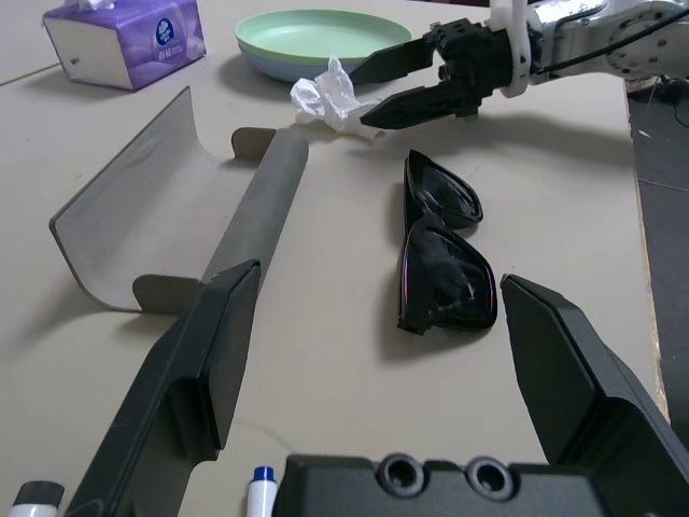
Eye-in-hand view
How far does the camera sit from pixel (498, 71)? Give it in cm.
31.9 cm

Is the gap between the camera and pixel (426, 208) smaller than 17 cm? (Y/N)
N

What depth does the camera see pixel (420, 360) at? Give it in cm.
20.4 cm

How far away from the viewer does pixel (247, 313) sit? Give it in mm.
113 mm

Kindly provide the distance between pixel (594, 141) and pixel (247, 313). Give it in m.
0.355 m

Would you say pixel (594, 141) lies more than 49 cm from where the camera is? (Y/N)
N

